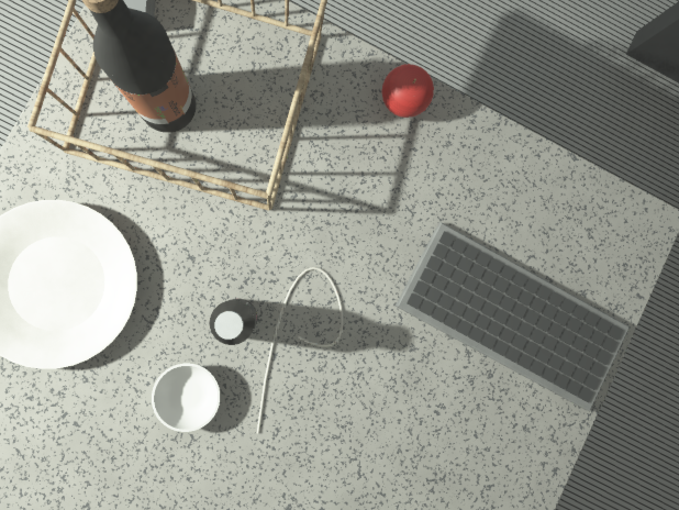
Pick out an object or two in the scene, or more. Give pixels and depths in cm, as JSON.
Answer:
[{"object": "bowl", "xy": [186, 397], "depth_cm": 71.8}, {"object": "plate", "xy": [49, 284], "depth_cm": 70.7}, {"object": "bottle", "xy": [233, 321], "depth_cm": 59.7}]

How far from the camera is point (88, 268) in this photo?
2.340 ft

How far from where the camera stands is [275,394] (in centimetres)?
73.5

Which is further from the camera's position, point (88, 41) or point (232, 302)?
point (88, 41)

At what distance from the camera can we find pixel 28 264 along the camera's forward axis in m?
0.70

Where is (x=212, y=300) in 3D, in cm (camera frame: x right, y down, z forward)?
(-16.9, 6.1, 73.2)

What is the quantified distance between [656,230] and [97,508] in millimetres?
848

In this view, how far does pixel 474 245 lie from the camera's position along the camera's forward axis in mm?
761

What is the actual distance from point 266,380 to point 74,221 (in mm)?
324

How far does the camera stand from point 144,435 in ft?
2.34

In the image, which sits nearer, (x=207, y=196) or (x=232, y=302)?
(x=232, y=302)

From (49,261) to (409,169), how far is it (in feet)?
1.62

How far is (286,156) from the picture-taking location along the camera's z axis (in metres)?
0.75

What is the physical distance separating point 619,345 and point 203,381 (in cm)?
56.5

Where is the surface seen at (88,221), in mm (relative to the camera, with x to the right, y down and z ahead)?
(-324, -43, 704)

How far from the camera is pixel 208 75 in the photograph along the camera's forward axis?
0.75 metres

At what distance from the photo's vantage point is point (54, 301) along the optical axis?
2.317ft
